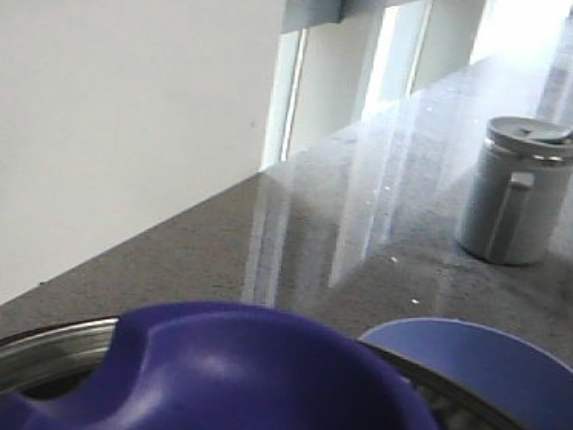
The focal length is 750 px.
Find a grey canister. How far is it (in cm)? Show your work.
Pixel: (527, 158)
Edge pixels: (496, 264), (539, 119)
Apparent size = √((539 - 496)² + (264 - 119)²) = 151 px
Actual size ≈ 14.7 cm
Depth = focal length · actual size / apparent size = 750 · 14.7 / 151 = 73.0 cm
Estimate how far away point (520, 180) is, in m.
0.687
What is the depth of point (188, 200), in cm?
77.6
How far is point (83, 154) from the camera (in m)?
0.609
